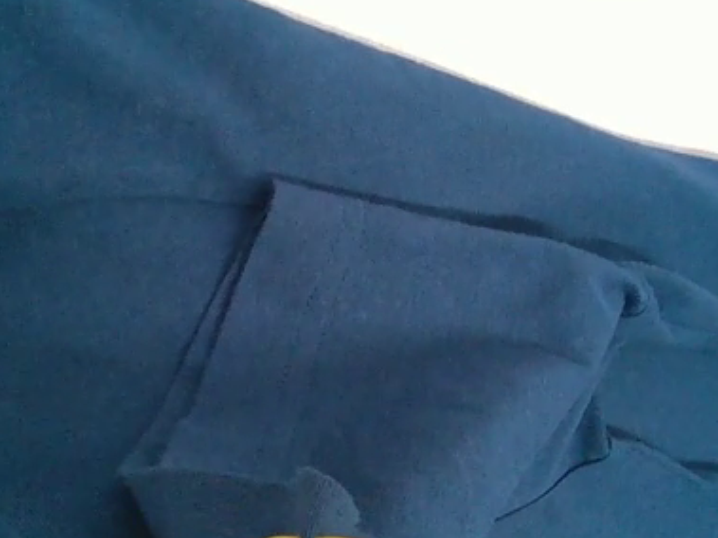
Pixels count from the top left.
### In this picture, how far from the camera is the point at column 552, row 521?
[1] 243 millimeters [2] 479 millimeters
1

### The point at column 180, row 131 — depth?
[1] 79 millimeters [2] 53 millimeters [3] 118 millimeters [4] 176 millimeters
4

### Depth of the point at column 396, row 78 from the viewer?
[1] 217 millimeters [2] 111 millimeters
1

